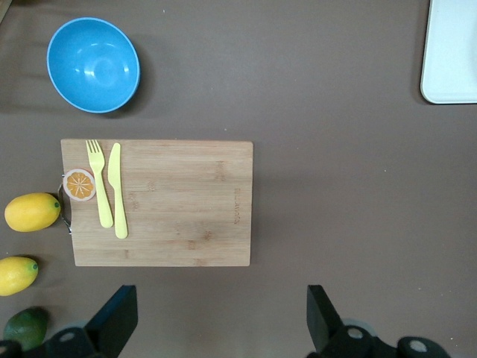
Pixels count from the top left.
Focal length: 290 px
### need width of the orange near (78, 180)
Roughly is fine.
around 2in

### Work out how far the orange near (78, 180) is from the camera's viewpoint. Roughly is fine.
around 20in

